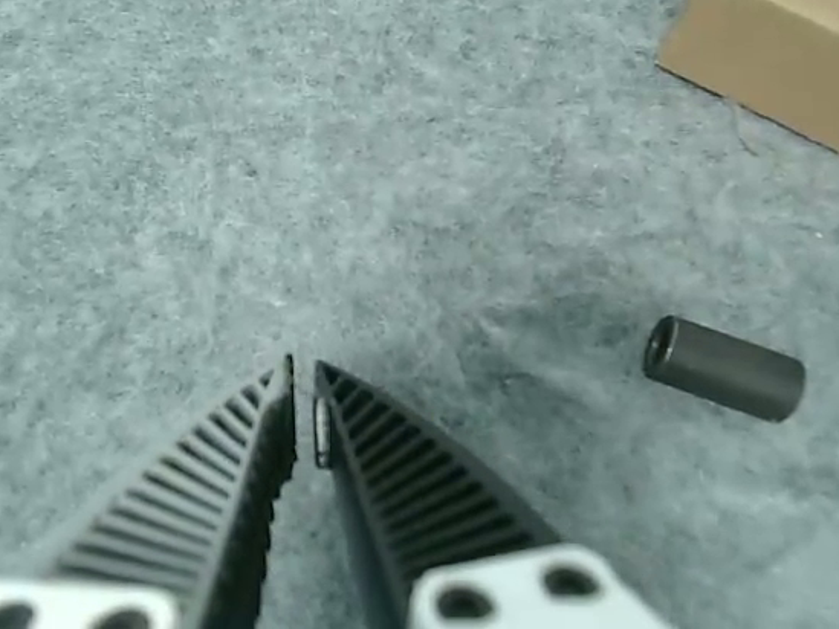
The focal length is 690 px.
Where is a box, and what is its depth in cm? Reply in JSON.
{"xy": [786, 34], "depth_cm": 19.0}
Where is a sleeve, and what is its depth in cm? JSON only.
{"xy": [725, 367], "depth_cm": 16.9}
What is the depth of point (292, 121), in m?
0.198
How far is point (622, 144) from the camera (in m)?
0.205
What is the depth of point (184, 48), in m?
0.206
